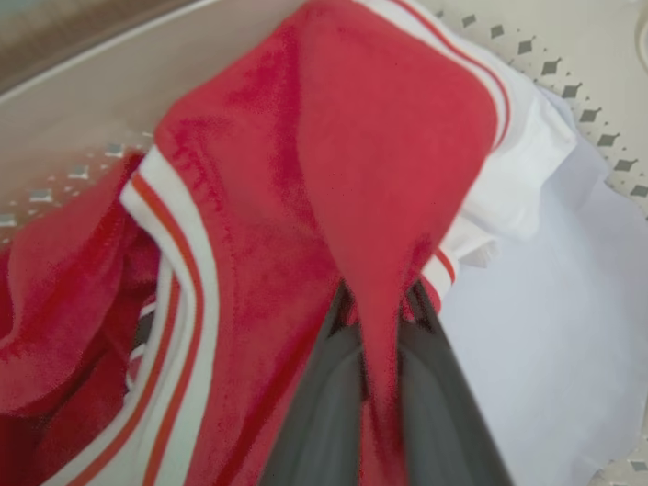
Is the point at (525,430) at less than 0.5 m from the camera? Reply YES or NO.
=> YES
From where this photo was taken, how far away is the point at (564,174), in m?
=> 0.187 m
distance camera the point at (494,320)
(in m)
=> 0.195 m
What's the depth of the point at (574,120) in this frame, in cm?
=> 17.3 cm
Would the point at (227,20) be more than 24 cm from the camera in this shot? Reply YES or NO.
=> NO
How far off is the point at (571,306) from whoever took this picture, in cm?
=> 19.6 cm
